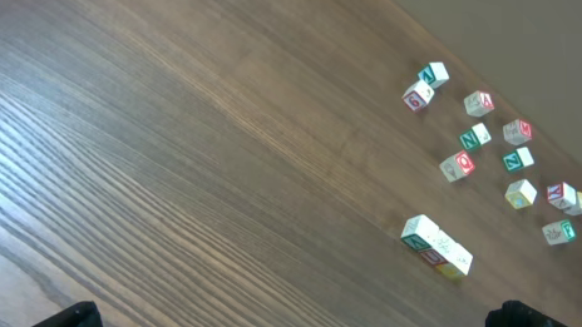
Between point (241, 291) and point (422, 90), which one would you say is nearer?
point (241, 291)

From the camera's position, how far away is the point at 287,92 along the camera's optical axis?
0.51m

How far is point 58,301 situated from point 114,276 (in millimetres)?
45

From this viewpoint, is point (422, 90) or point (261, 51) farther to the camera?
point (422, 90)

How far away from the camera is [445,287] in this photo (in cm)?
49.9

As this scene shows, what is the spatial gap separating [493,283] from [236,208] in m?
0.37

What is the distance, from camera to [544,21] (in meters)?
0.60

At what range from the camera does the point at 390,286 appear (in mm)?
465

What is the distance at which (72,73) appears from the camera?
40.2 centimetres

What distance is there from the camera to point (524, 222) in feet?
2.01

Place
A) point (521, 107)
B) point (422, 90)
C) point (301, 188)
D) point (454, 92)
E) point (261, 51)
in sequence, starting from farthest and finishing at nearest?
point (521, 107)
point (454, 92)
point (422, 90)
point (261, 51)
point (301, 188)

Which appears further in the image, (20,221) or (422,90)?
(422,90)

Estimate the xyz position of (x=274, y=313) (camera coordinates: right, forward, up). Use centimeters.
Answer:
(-1.6, 39.6, -14.8)

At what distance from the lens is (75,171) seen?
1.213ft

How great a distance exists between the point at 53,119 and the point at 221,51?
0.646 ft

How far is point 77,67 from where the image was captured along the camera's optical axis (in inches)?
16.01

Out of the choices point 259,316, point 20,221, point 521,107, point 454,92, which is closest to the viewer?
point 20,221

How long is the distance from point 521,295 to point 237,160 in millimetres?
437

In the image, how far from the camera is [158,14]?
0.47m

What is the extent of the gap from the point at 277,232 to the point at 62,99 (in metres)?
0.24

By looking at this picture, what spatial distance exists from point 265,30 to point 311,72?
0.259 ft

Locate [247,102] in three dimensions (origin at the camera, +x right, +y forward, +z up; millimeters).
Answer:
(-50, 477, 71)

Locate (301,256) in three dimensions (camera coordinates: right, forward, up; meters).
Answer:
(0.012, 0.431, -0.099)
